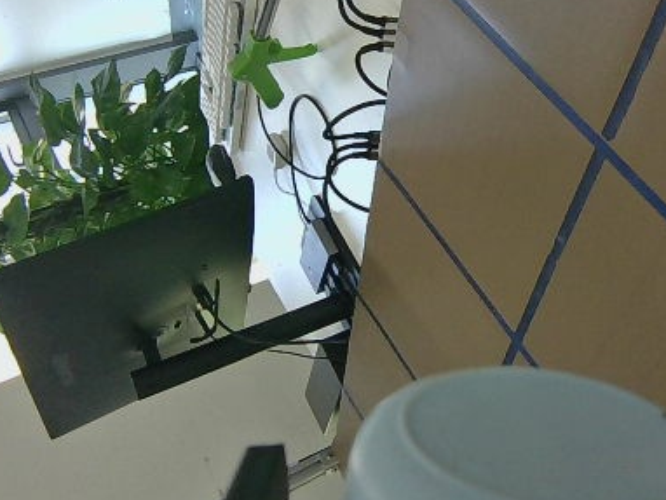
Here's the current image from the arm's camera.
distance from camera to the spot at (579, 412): 141 mm.
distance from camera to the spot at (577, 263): 575 mm.
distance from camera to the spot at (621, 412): 141 mm.
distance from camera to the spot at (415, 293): 847 mm.
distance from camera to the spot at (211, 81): 1428 mm.
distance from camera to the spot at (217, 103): 1427 mm.
